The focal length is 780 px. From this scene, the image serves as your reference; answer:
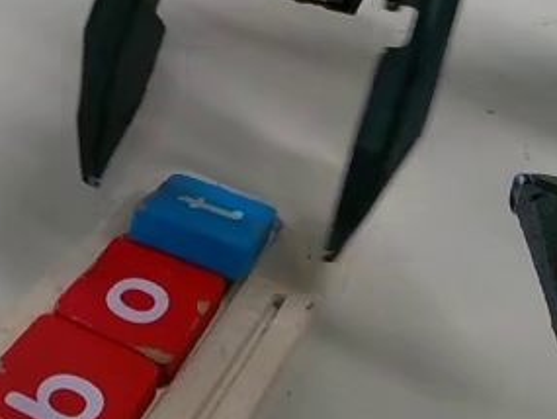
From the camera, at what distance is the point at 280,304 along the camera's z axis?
20.2 centimetres

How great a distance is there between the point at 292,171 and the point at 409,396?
0.280 ft

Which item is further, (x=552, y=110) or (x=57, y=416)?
(x=552, y=110)

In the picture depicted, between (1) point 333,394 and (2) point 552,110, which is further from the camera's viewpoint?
(2) point 552,110

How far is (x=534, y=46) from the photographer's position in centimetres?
35.0

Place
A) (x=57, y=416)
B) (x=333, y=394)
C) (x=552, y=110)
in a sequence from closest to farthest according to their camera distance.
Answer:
(x=57, y=416), (x=333, y=394), (x=552, y=110)

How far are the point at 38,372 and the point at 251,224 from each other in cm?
6.4

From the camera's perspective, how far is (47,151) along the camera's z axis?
23.6 centimetres

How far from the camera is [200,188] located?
20.1 centimetres

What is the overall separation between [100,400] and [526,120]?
20.3 cm

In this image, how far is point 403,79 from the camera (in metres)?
0.188

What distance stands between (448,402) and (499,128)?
133mm

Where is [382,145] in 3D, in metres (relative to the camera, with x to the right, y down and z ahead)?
(0.024, -0.015, 0.188)

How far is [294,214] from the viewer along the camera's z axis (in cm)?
23.1

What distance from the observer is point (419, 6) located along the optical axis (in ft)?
0.629

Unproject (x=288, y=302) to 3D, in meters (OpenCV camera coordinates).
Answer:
(0.002, 0.024, 0.202)

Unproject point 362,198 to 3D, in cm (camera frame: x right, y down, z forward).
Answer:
(2.0, -0.3, 19.1)

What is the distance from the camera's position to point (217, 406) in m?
0.175

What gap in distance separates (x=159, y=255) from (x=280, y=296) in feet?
0.113

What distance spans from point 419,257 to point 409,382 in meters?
0.046

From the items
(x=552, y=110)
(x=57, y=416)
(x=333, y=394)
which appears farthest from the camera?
(x=552, y=110)

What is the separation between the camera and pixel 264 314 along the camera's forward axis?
7.77 inches
